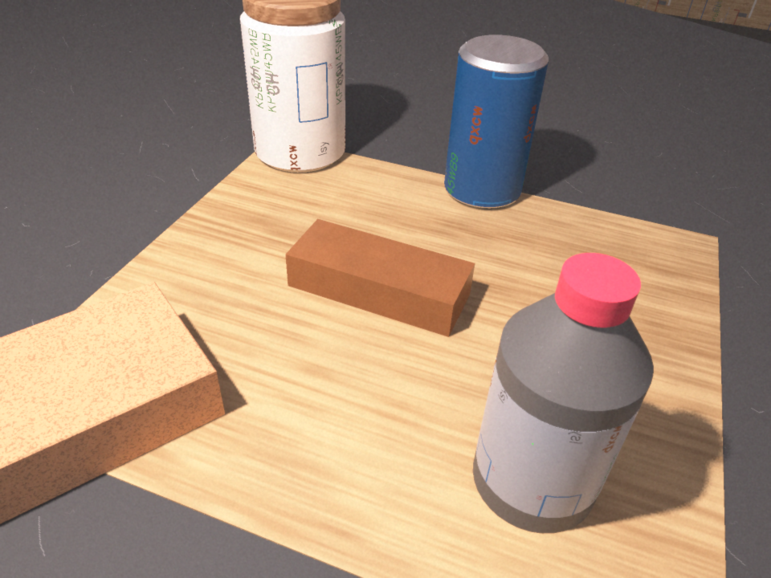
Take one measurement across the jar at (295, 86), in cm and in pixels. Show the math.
Actual span ≈ 7.9 cm
Edges: (247, 86), (344, 86)
Apparent span = 344 − 247 = 97 px
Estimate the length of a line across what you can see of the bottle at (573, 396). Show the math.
Actual span ≈ 6.2 cm
Edges: (495, 360), (632, 423)
Apparent span = √((632 − 495)² + (423 − 360)²) = 151 px
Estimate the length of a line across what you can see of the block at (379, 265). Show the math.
Actual span ≈ 5.3 cm
Edges: (366, 310), (388, 238)
Apparent span = √((388 − 366)² + (310 − 238)²) = 75 px
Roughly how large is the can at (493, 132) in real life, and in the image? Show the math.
Actual span ≈ 13.3 cm
Edges: (484, 209), (506, 35)
Apparent span = √((506 − 484)² + (209 − 35)²) = 175 px
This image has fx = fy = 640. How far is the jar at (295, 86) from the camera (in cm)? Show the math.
Depth = focal length × actual span / apparent span = 640 × 7.9 / 97 = 52.1 cm
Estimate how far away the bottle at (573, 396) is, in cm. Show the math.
Depth = focal length × actual span / apparent span = 640 × 6.2 / 151 = 26.3 cm
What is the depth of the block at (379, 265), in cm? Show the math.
Depth = focal length × actual span / apparent span = 640 × 5.3 / 75 = 45.2 cm
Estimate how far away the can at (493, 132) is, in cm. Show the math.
Depth = focal length × actual span / apparent span = 640 × 13.3 / 175 = 48.6 cm
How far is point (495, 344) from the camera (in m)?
0.410
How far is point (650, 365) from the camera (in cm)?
26.6
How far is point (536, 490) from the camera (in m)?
0.291
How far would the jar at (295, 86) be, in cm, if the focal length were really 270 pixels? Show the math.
Depth = focal length × actual span / apparent span = 270 × 7.9 / 97 = 22.0 cm
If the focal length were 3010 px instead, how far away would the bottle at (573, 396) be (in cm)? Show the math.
Depth = focal length × actual span / apparent span = 3010 × 6.2 / 151 = 123.6 cm
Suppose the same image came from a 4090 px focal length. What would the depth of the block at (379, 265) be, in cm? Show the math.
Depth = focal length × actual span / apparent span = 4090 × 5.3 / 75 = 289.0 cm
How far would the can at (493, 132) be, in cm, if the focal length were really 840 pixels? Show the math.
Depth = focal length × actual span / apparent span = 840 × 13.3 / 175 = 63.8 cm
